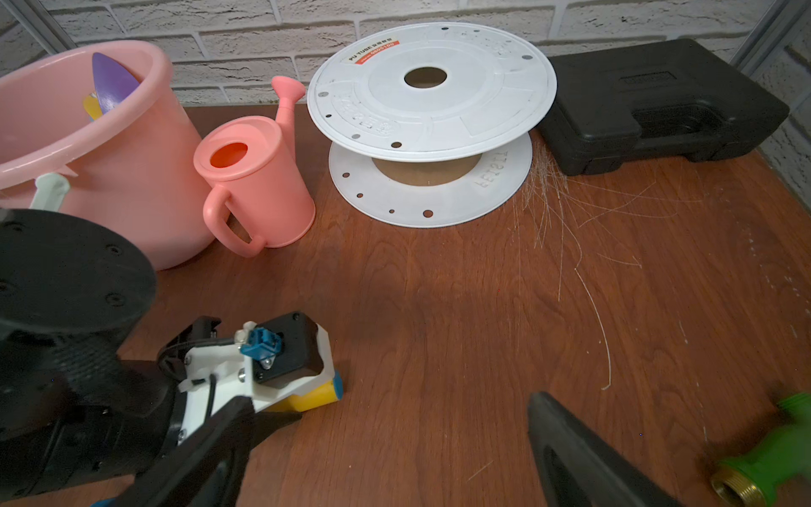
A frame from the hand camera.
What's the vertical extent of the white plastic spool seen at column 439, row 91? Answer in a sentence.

Its top is 10.2 centimeters up.

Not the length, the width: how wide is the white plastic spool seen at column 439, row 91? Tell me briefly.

Around 32.1 centimeters across.

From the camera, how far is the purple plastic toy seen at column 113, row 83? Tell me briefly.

About 30.7 centimeters.

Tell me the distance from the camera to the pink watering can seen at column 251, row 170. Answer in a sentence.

That's 28.4 centimeters.

